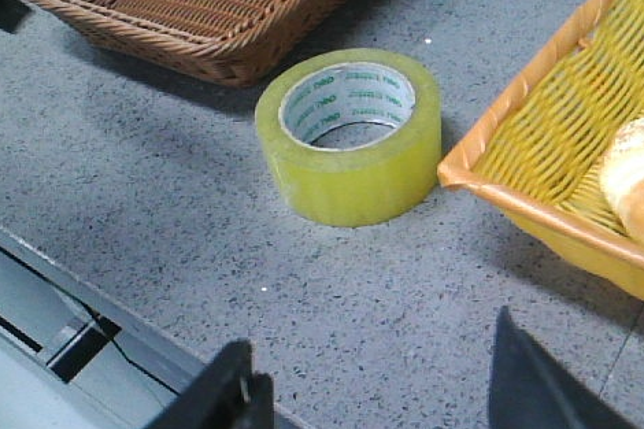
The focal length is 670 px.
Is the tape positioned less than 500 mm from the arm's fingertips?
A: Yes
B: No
A
